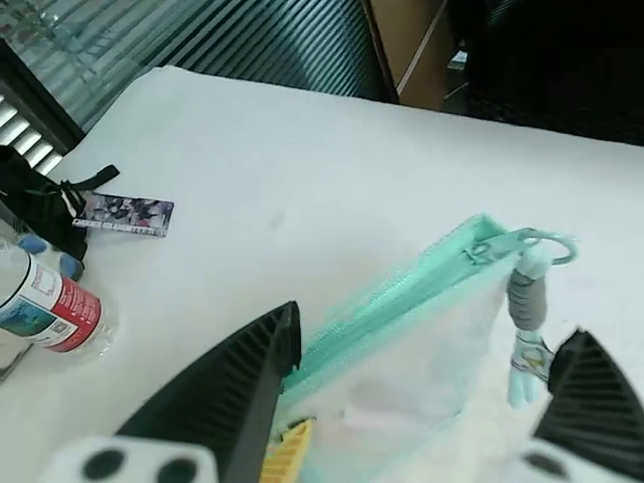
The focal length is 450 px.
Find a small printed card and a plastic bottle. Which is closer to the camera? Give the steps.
Small printed card: at (121, 213), depth: about 54.4 cm
Plastic bottle: at (45, 302), depth: about 38.4 cm
Comparison: 38.4 < 54.4
Answer: plastic bottle
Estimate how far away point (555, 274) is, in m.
0.385
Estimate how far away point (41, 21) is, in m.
0.614
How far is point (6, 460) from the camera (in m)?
0.412
